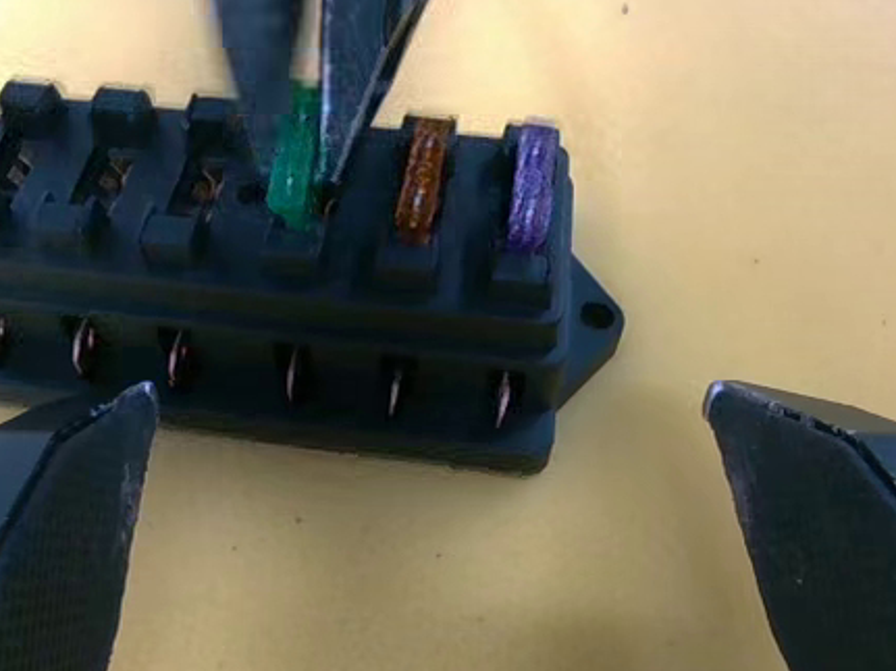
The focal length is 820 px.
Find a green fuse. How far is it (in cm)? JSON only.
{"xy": [294, 165], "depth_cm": 10.3}
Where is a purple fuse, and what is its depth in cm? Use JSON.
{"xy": [537, 140], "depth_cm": 10.8}
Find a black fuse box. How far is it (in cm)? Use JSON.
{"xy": [113, 252], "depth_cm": 11.3}
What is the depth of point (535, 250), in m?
0.10
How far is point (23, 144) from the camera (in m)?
0.12
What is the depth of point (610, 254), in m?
0.14
